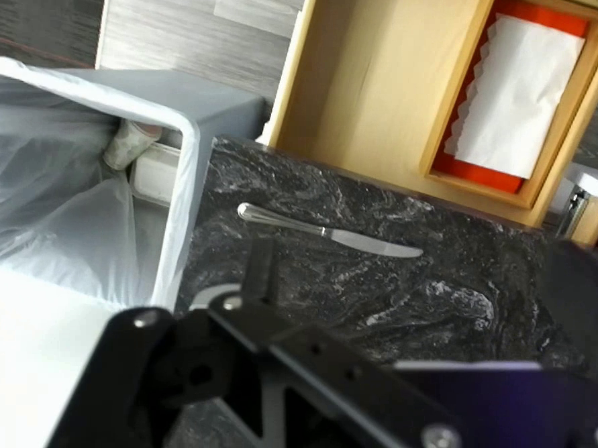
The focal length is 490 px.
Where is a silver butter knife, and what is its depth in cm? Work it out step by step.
Pixel: (330, 233)
Opposite edges: (237, 209), (417, 257)
Span in the image = √((417 − 237)² + (257 − 209)²) = 186 px
Actual span ≈ 22.8 cm
Depth = focal length × actual span / span in the image = 490 × 22.8 / 186 = 60.1 cm
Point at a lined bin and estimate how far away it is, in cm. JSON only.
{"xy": [190, 140], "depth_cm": 75.6}
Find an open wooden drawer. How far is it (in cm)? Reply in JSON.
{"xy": [384, 65], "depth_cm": 68.8}
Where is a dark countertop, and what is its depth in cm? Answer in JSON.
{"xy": [458, 280], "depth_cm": 60.7}
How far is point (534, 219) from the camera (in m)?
0.65
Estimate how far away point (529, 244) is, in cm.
58.5
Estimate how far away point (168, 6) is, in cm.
138.2
